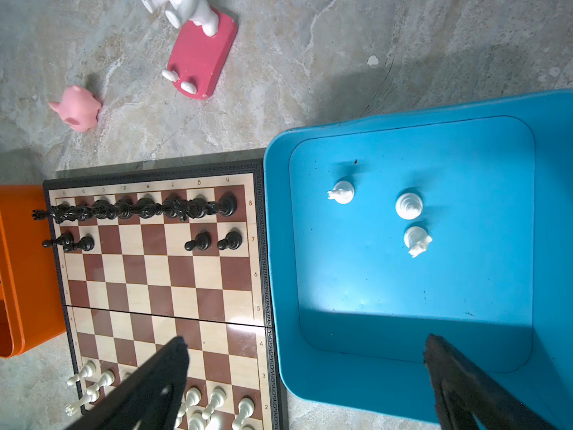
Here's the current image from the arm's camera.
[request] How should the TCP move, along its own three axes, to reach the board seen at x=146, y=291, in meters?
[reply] left: 0.169 meters, down: 0.102 meters and forward: 0.137 meters
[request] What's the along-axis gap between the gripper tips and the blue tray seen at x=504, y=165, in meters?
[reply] 0.107 meters
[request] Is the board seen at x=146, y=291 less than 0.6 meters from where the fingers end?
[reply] yes
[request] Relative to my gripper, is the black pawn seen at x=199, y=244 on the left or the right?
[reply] left
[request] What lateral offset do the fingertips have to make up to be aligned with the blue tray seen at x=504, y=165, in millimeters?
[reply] right: 146 millimeters
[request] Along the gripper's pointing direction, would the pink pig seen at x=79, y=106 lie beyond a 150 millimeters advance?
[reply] yes
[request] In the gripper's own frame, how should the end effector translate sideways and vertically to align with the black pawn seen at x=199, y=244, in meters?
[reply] left: 0.095 meters and down: 0.038 meters
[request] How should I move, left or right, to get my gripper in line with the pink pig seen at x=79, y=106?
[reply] left
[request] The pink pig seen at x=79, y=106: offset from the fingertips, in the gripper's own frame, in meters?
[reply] left: 0.232 meters, up: 0.066 meters and forward: 0.211 meters
